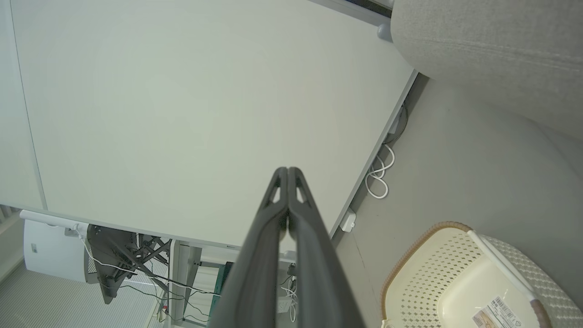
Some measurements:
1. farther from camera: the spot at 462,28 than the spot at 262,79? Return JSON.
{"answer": false}
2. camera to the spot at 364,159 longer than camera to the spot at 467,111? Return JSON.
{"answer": true}
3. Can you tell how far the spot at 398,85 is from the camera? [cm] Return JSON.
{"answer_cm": 70.2}
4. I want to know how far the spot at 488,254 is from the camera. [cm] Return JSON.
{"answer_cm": 29.0}
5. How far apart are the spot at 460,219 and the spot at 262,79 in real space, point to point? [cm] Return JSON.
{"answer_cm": 64.0}
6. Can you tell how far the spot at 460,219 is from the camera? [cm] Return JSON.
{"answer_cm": 51.1}
